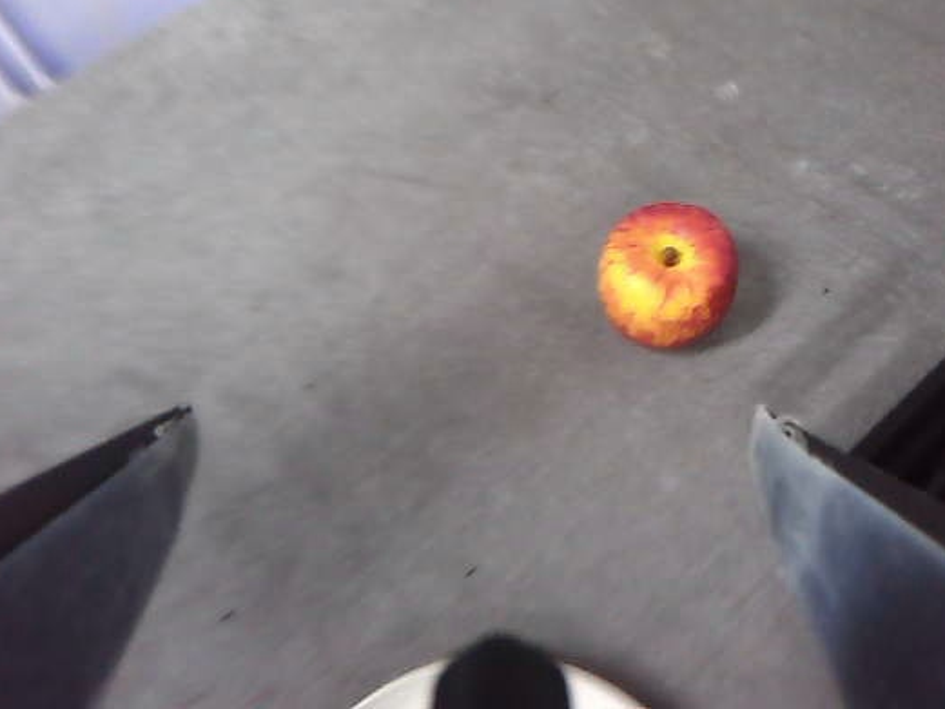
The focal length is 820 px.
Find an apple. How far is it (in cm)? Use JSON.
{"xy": [668, 265], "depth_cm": 39.6}
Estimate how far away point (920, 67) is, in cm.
50.6
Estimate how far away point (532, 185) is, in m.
0.52
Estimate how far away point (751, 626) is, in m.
0.35
